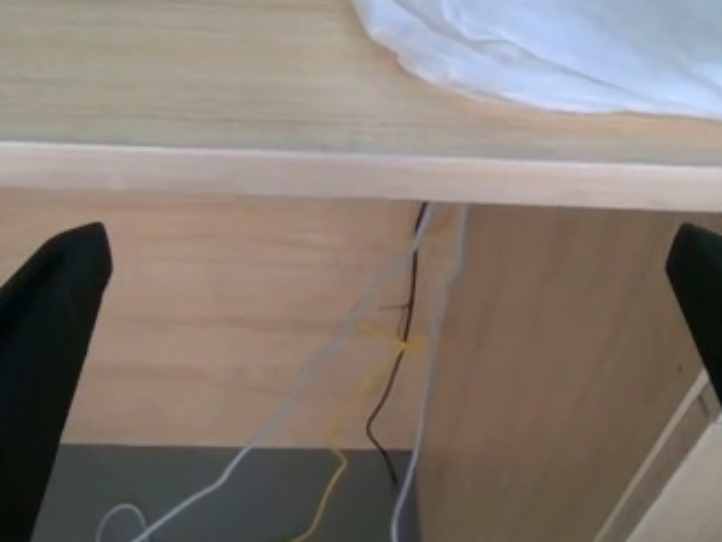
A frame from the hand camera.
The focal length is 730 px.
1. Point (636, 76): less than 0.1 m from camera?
No
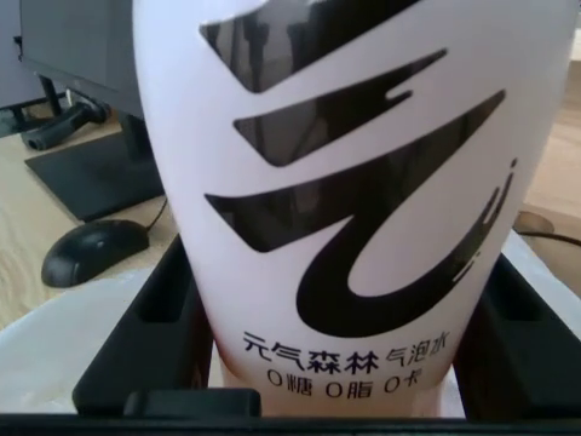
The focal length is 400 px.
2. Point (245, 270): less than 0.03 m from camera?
No
